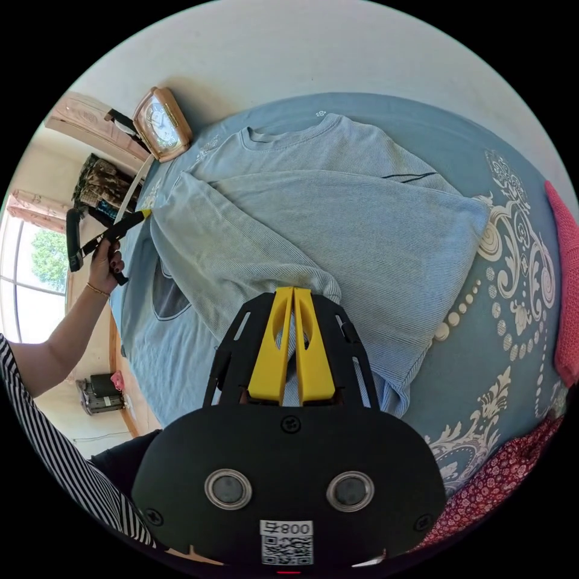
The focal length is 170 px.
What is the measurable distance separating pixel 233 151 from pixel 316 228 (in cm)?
37.0

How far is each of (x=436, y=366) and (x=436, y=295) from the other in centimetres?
9.0

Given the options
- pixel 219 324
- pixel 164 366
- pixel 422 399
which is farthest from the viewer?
pixel 164 366

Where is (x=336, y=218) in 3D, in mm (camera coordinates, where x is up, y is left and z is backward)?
(106, -60, -220)

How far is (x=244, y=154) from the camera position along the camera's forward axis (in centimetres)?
32.0

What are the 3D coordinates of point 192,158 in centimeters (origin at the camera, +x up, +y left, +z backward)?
(52.7, 39.5, -46.2)

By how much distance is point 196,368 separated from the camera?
0.302 meters

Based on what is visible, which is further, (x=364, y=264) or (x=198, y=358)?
(x=198, y=358)

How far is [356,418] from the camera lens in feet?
0.149

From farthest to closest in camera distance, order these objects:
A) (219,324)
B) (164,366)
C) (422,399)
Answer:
(164,366), (219,324), (422,399)

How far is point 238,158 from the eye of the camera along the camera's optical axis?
0.326 m

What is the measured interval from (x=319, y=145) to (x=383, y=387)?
40.7cm

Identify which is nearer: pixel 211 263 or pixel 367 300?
pixel 367 300

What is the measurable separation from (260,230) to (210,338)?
0.214 meters

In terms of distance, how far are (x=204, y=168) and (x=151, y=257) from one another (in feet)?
1.091

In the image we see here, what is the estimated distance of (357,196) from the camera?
210 millimetres

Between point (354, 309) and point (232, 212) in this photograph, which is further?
point (232, 212)

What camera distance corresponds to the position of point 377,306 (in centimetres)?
18.9

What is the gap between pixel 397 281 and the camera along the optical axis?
0.602ft

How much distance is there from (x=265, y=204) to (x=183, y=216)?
231 mm

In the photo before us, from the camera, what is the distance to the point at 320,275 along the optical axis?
0.196m

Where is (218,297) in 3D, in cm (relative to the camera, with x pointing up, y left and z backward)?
(-0.5, 13.0, -27.4)

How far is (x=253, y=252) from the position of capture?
25.1 centimetres
